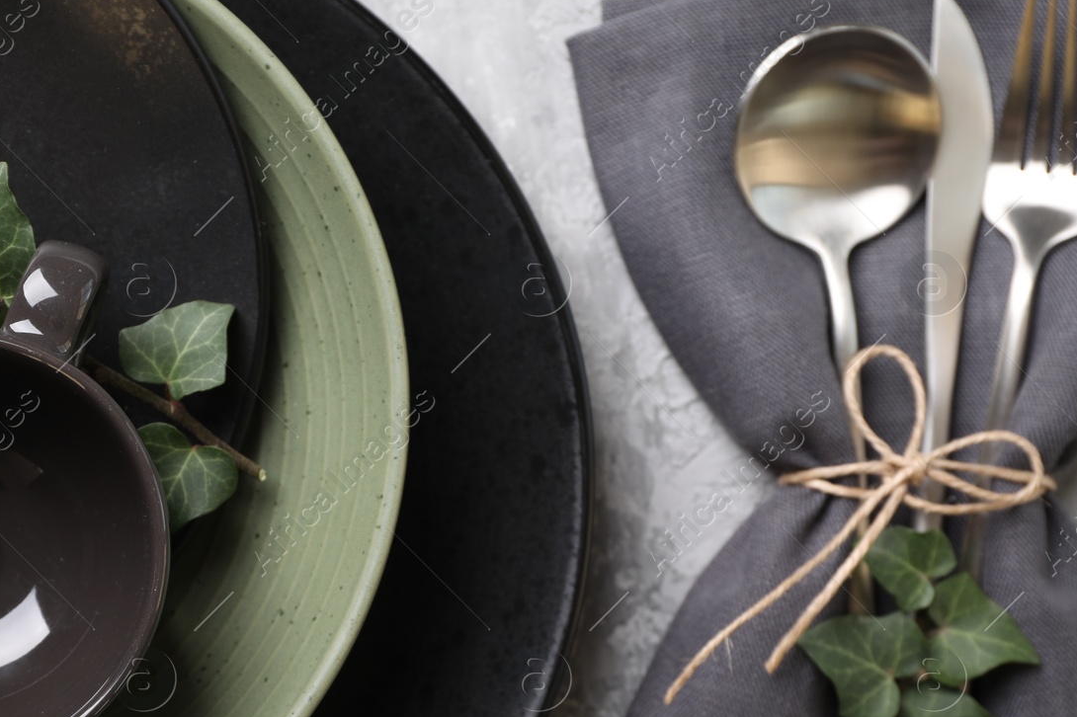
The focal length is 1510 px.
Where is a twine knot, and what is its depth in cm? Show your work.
Pixel: (886, 497)
Edge pixels: (665, 692), (1007, 431)
Size in the image = √((1007 - 665)² + (692 - 431)²) = 430 px
True size ≈ 8.9 cm
Distance = focal length · true size / size in the image = 1510 · 8.9 / 430 = 31.3 cm
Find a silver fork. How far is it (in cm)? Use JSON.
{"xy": [1035, 218], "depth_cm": 32.0}
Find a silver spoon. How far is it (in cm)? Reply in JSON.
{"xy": [839, 199], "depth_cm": 32.7}
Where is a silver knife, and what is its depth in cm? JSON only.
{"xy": [939, 375], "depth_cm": 31.9}
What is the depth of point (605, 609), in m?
0.329
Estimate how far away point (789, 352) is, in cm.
31.9
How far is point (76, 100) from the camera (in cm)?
28.4
